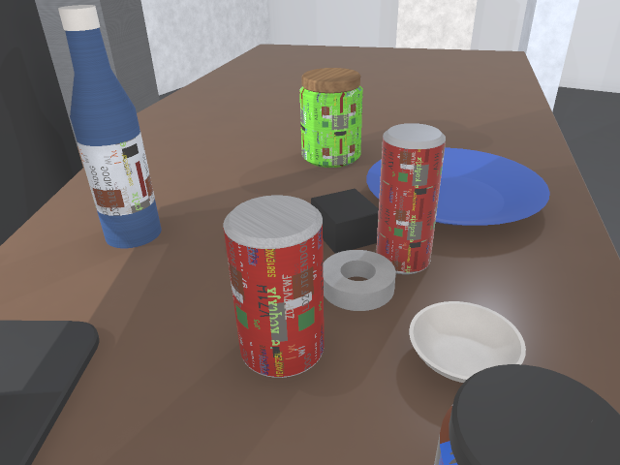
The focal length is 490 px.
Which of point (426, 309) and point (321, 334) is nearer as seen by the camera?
point (321, 334)

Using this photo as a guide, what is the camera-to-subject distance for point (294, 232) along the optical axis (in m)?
0.30

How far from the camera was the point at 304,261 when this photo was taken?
1.024 ft

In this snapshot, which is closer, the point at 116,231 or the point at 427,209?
the point at 427,209

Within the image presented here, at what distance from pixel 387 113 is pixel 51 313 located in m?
0.64

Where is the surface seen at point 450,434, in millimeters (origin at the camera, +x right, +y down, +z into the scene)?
(62, 88, 214)

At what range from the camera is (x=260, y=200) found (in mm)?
343

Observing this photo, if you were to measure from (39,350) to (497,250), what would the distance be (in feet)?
1.40

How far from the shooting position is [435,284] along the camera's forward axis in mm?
453

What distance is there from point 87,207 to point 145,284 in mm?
195

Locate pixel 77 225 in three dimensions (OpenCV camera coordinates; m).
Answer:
(-0.269, -0.008, 0.563)

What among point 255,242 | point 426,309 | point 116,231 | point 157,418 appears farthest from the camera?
point 116,231

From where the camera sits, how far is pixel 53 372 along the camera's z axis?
0.36m

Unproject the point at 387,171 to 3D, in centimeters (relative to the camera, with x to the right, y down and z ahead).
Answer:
(6.7, -5.2, 42.0)

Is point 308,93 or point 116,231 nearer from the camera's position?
point 116,231

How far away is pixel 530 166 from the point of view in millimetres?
671

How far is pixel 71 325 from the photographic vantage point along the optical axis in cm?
40.3

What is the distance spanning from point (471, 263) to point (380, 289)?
11.7cm

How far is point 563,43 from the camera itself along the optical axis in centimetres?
164.2

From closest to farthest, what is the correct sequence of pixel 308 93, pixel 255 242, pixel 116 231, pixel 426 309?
pixel 255 242, pixel 426 309, pixel 116 231, pixel 308 93

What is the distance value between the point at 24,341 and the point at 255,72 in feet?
3.00

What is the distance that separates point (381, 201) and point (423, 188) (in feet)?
0.14

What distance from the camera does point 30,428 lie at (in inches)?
12.53
